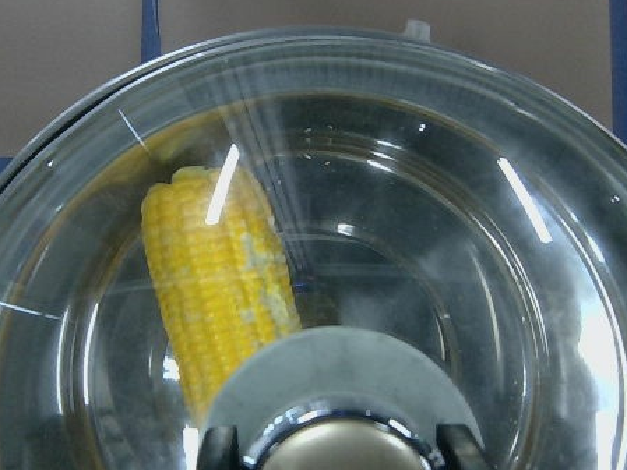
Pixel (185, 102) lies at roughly 20.1 cm from the camera.
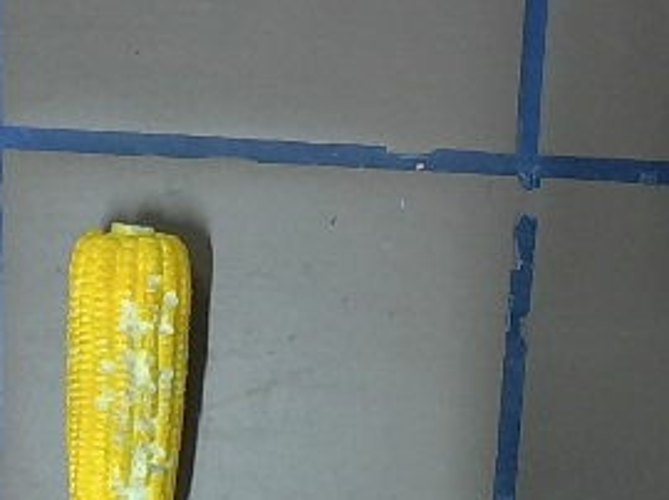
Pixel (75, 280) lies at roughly 49.6 cm from the camera.
